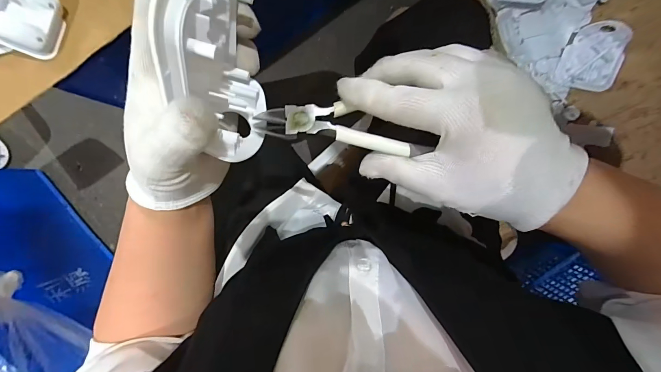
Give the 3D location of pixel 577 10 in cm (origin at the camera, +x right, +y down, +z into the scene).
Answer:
(40.1, -28.4, 52.4)

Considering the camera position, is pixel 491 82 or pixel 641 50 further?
pixel 641 50

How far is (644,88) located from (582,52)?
110mm

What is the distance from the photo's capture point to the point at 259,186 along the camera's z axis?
43.0cm

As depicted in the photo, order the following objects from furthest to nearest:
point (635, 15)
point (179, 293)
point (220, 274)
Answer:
point (635, 15) > point (220, 274) > point (179, 293)

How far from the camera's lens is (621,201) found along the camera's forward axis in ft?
0.574

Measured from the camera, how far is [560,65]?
56.3 centimetres

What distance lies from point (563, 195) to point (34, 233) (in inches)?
40.32

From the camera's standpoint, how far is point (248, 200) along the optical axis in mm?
428

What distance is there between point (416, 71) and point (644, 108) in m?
0.574

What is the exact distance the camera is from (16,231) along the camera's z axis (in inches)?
29.48

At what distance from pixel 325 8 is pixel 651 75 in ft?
2.082

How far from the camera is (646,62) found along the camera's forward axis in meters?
0.518

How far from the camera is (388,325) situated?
230 millimetres

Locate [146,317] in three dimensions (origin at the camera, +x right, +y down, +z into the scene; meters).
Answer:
(-0.158, 0.113, 0.277)

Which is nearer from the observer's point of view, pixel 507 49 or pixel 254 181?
pixel 254 181

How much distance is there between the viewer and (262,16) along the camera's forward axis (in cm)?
72.3

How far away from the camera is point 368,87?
0.199 metres

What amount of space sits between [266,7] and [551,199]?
72.2cm

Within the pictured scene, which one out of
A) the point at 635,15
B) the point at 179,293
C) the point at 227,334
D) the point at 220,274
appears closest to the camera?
the point at 227,334

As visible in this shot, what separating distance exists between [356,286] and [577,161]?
0.163 metres

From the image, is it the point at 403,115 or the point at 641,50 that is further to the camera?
the point at 641,50

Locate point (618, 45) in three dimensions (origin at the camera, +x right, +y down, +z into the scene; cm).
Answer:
(45.7, -22.3, 51.3)
